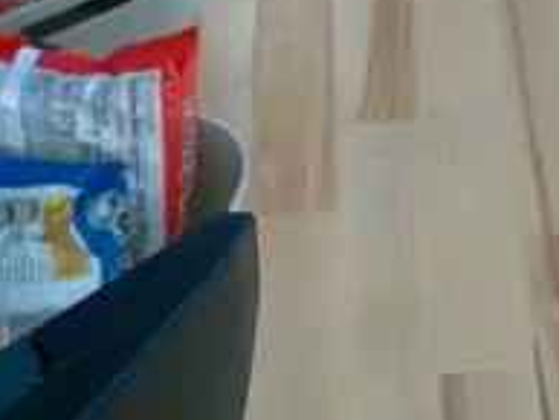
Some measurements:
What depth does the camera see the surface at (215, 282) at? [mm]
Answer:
90
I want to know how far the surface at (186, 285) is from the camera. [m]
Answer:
0.088
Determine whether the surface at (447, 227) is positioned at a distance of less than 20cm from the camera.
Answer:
No.
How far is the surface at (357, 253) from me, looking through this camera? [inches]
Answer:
17.9
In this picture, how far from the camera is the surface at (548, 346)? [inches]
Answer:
17.0
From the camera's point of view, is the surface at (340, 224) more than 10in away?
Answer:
Yes.
